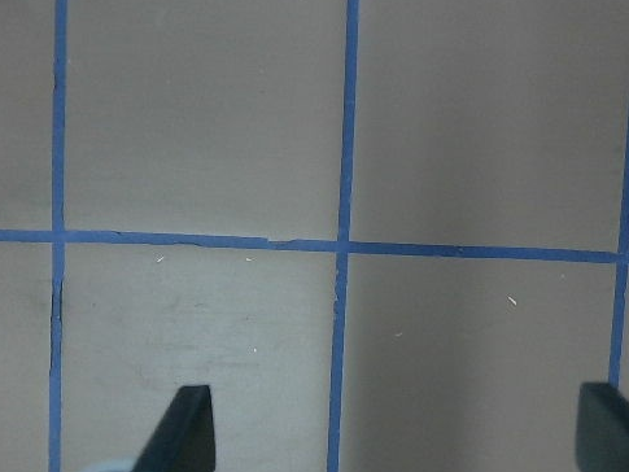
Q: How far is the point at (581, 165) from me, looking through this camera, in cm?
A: Around 50.5 cm
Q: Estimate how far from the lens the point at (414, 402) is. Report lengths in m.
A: Around 0.506 m
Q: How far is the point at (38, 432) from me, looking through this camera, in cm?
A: Around 51.6 cm
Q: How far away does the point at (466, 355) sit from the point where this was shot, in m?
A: Around 0.505 m
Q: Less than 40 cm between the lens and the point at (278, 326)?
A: Nope
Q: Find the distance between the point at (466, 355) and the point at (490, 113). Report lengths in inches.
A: Around 8.2 in
